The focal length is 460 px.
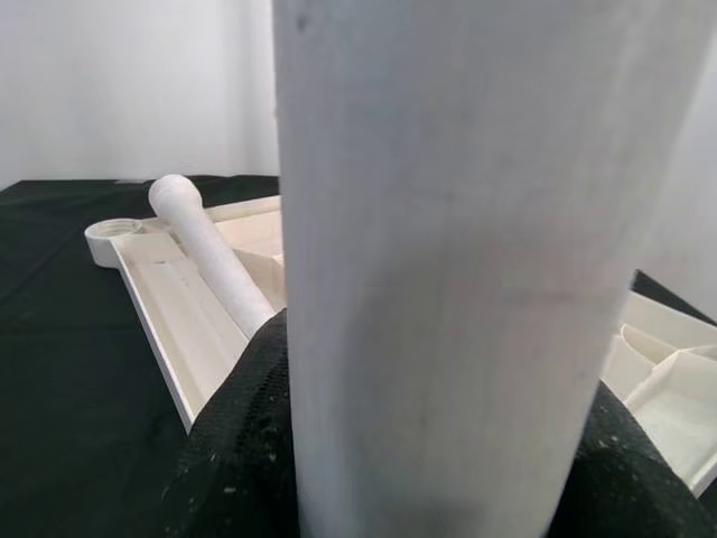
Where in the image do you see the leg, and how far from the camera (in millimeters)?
(449,281), 53 millimeters

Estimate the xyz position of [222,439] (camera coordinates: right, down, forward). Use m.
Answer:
(-0.018, 0.023, 0.059)

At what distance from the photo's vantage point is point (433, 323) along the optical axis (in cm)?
5.5

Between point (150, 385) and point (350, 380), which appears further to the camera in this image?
point (150, 385)

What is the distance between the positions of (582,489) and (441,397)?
0.025m

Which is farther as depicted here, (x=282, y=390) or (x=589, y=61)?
(x=282, y=390)

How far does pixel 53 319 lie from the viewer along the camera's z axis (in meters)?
0.385

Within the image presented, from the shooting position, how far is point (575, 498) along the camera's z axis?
6.3 cm

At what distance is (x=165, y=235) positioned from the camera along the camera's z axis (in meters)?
0.442

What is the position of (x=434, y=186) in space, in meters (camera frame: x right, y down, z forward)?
(0.008, -0.008, 0.049)

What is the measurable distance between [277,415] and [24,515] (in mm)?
270

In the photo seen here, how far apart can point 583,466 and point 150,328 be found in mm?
318

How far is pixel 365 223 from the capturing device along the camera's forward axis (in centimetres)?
5.2

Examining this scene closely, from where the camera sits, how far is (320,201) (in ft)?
0.178

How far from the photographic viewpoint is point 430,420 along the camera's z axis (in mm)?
60

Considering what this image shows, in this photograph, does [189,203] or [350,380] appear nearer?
[350,380]

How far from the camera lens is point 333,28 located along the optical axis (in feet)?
0.150
